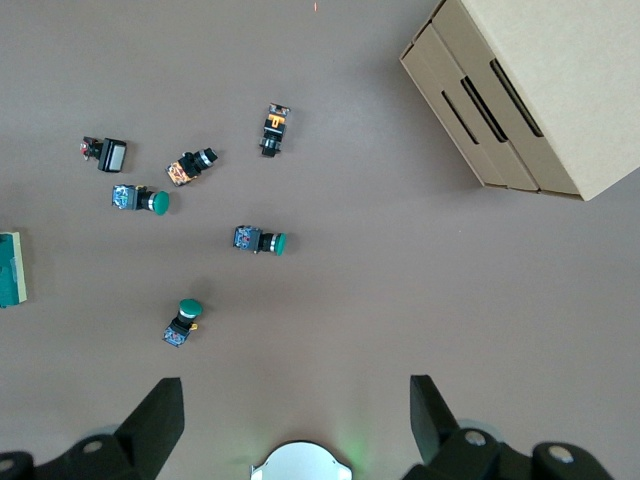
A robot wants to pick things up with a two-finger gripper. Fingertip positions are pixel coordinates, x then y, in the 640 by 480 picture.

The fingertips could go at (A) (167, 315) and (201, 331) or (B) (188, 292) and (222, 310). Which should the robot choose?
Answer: A

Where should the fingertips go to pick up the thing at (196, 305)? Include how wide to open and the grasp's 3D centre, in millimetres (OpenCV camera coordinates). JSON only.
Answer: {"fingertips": [[170, 310], [202, 331]], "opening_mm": 65, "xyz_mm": [-232, 136, 661]}

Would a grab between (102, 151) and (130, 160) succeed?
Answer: Yes

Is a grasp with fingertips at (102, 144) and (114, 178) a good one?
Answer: No

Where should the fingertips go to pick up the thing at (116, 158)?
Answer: [[97, 174], [133, 136]]

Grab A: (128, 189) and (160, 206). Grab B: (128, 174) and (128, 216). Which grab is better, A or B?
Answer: B

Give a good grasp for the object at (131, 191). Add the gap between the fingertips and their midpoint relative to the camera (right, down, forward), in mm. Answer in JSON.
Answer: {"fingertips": [[142, 215], [146, 181]], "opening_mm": 56, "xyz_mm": [-286, -70, 618]}

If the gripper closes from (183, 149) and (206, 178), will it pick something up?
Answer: Yes

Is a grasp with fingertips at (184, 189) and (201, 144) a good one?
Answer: Yes

